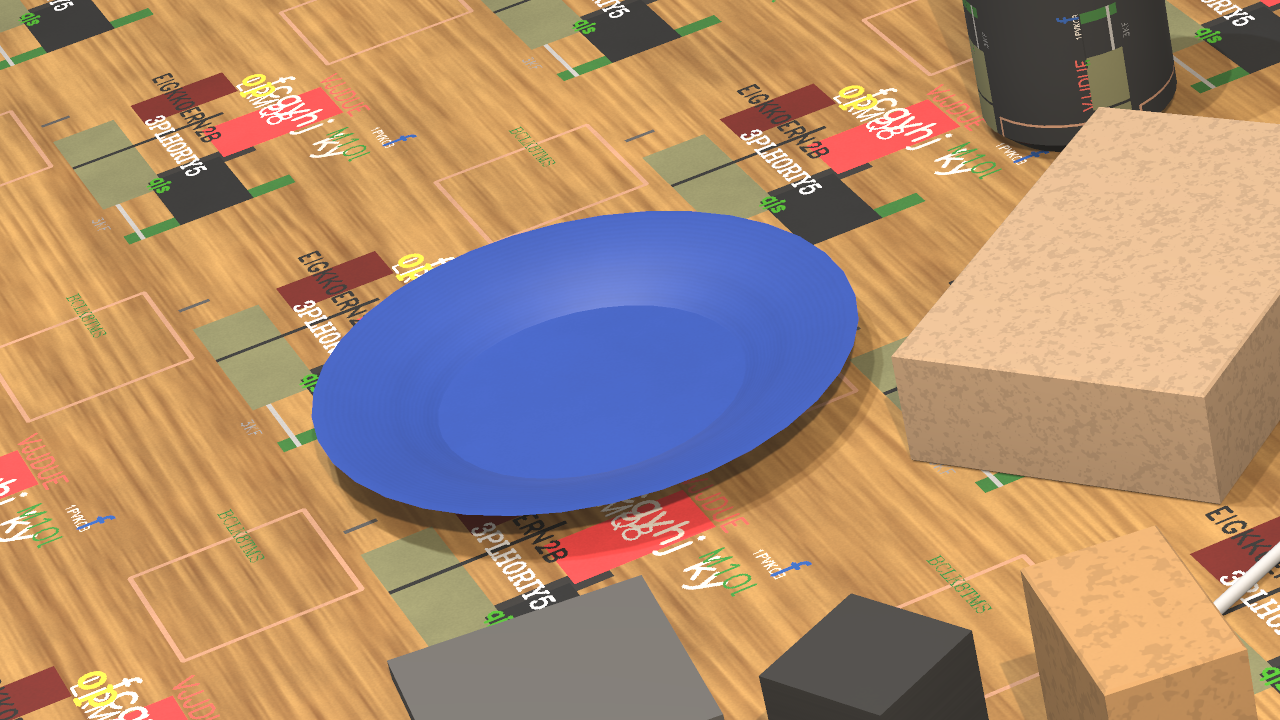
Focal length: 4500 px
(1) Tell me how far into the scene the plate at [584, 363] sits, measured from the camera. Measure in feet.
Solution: 4.7 feet
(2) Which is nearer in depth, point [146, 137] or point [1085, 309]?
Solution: point [1085, 309]
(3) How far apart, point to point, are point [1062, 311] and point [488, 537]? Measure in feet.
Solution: 0.6 feet
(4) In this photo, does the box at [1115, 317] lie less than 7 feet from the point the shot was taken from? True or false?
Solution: true
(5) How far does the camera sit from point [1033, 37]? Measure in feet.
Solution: 4.8 feet
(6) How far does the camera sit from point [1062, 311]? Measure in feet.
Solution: 4.4 feet
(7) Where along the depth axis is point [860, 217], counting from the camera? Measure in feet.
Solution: 4.8 feet
